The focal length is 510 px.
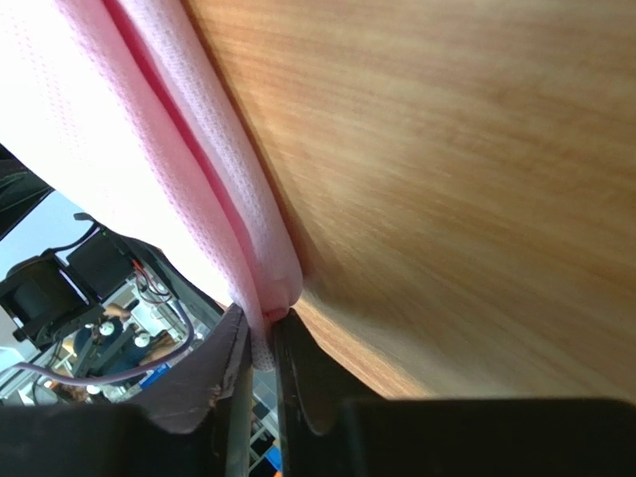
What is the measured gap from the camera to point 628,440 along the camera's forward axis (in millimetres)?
34

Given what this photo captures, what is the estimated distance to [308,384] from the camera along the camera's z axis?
85 millimetres

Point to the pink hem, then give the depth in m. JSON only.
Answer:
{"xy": [159, 149], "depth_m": 0.100}

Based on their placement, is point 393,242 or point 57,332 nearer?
point 393,242

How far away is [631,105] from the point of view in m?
0.040

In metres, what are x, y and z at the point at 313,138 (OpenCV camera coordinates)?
(-0.001, -0.016, 0.081)

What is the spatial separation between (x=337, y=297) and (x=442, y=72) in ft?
0.280

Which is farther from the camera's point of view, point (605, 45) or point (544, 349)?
point (544, 349)

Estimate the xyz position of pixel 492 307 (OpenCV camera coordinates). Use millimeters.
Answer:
(25, 10, 76)

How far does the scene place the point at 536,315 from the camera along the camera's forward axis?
69 millimetres

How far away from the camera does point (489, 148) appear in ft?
0.177

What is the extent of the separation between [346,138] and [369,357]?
0.293 feet

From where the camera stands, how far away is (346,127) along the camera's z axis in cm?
7.1

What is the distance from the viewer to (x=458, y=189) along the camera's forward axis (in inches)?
2.45

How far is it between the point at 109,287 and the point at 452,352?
510 mm

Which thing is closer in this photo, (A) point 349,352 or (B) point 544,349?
(B) point 544,349

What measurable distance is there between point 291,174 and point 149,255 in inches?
17.66

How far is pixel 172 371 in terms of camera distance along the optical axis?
0.090m
